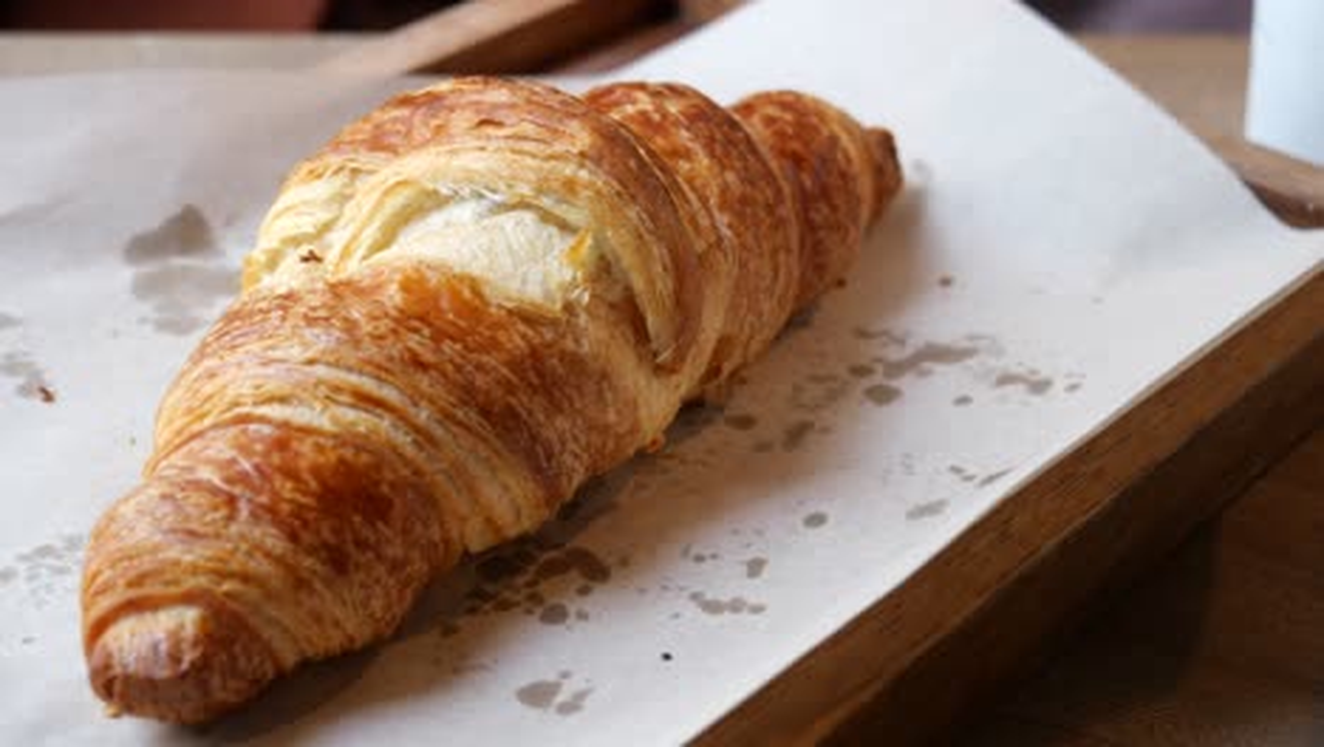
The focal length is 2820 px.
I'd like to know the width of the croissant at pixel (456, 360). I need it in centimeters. 6.5cm.
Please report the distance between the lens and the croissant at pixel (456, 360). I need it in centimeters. 42.4cm.
